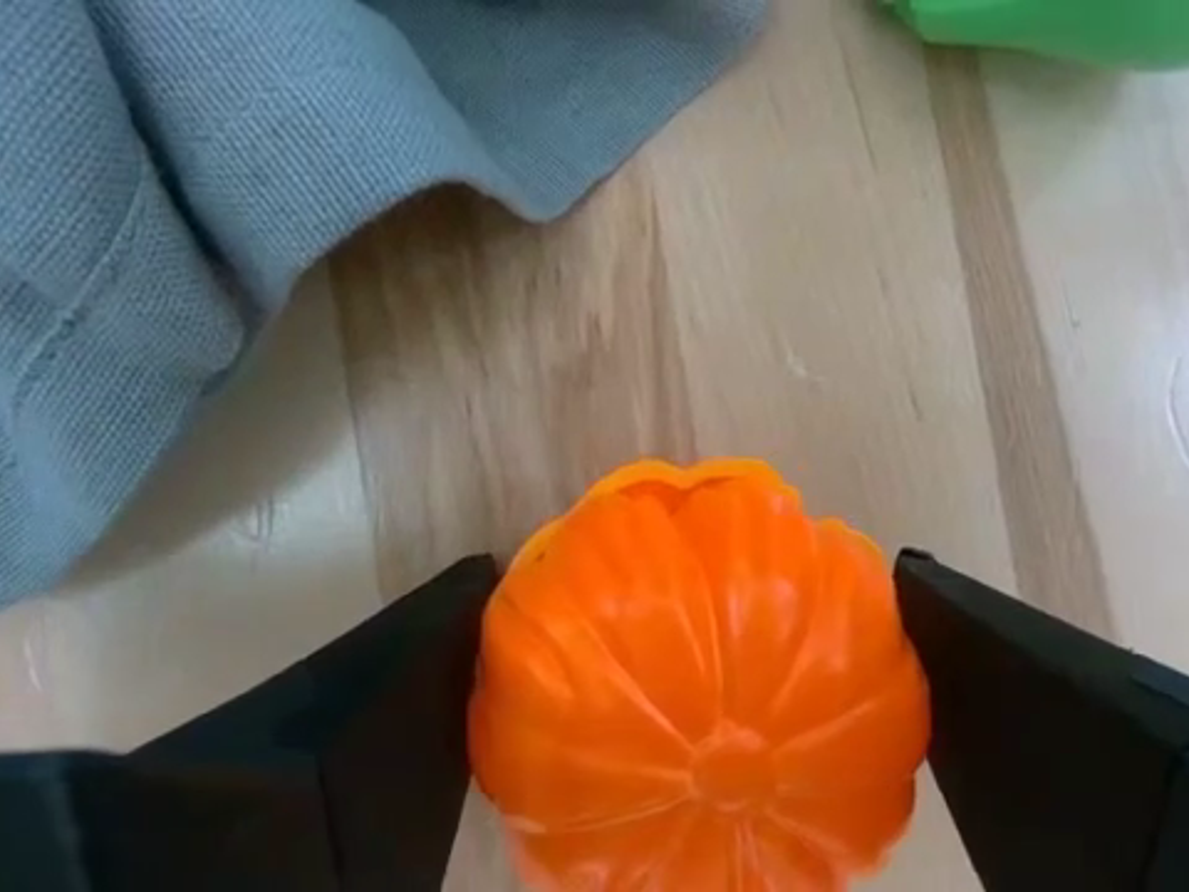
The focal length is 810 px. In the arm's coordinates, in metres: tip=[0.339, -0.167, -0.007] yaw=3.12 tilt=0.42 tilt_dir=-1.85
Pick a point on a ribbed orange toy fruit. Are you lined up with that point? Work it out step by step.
Ribbed orange toy fruit: at (699, 697)
Going straight down, the gripper lands at: (686, 594)
Error right in the image ≈ -0.006 m
Error up in the image ≈ -0.005 m
Image right, in the arm's axes = (cos(yaw), sin(yaw)) = (cos(3.12), sin(3.12)) = (-1.000, 0.022)
Image up, in the arm's axes = (-sin(yaw), cos(yaw)) = (-0.022, -1.000)
Move = error right × image right + error up × image up = -0.006 × (-1.000, 0.022) + (-0.005) × (-0.022, -1.000) = (0.006, 0.005) m
Goal = tip + move = (0.339, -0.167) + (0.006, 0.005) = (0.345, -0.162) m
Distance to move = √(0.006² + 0.005²) = 0.008 m
Lined up (within 0.02 m)? 0.008 < 0.02, so yes
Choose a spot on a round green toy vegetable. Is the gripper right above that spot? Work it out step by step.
Round green toy vegetable: at (1135, 38)
Going straight down, the gripper lands at: (686, 594)
Error right in the image ≈ 0.053 m
Error up in the image ≈ 0.070 m
Image right, in the arm's axes = (cos(yaw), sin(yaw)) = (cos(3.12), sin(3.12)) = (-1.000, 0.022)
Image up, in the arm's axes = (-sin(yaw), cos(yaw)) = (-0.022, -1.000)
Move = error right × image right + error up × image up = 0.053 × (-1.000, 0.022) + 0.070 × (-0.022, -1.000) = (-0.055, -0.069) m
Goal = tip + move = (0.339, -0.167) + (-0.055, -0.069) = (0.284, -0.236) m
Distance to move = √((-0.055)² + (-0.069)²) = 0.088 m
Lined up (within 0.02 m)? 0.088 ≥ 0.02, so no
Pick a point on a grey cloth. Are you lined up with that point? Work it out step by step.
Grey cloth: at (100, 159)
Going straight down, the gripper lands at: (686, 594)
Error right in the image ≈ -0.055 m
Error up in the image ≈ 0.040 m
Image right, in the arm's axes = (cos(yaw), sin(yaw)) = (cos(3.12), sin(3.12)) = (-1.000, 0.022)
Image up, in the arm's axes = (-sin(yaw), cos(yaw)) = (-0.022, -1.000)
Move = error right × image right + error up × image up = -0.055 × (-1.000, 0.022) + 0.040 × (-0.022, -1.000) = (0.054, -0.041) m
Goal = tip + move = (0.339, -0.167) + (0.054, -0.041) = (0.393, -0.208) m
Distance to move = √(0.054² + (-0.041)²) = 0.068 m
Lined up (within 0.02 m)? 0.068 ≥ 0.02, so no
